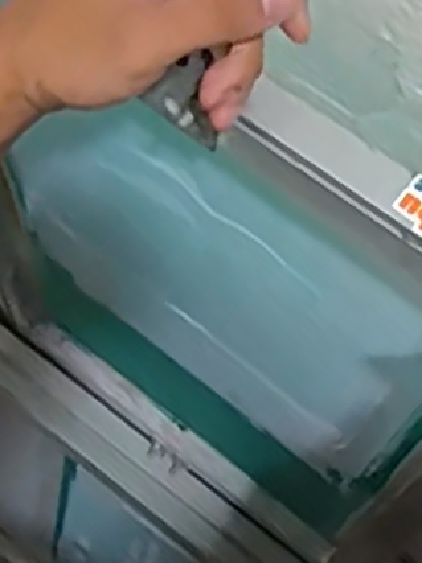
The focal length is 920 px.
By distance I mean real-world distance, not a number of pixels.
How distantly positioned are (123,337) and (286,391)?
1.121ft

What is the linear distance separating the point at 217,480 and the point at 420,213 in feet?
2.224

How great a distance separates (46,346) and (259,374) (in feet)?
1.279

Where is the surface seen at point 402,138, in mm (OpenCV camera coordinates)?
(111, -83, 524)

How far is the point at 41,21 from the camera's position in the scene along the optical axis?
35.6cm

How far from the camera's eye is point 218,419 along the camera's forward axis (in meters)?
0.972

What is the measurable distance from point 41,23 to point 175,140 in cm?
16.5

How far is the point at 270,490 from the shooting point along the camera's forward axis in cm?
96.8

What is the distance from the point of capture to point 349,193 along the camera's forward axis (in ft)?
1.256

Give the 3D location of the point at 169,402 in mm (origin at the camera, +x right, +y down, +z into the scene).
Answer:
(-44, 131, 995)

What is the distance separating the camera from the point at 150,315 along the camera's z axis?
768 millimetres

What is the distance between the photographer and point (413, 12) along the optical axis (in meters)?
0.452

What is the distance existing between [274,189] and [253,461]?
53.2 centimetres

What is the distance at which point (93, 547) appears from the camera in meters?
1.214

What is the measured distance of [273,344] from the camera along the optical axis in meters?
0.668

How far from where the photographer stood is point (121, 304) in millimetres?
798

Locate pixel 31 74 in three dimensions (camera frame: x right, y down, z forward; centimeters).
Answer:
(-7.0, -8.1, 35.9)
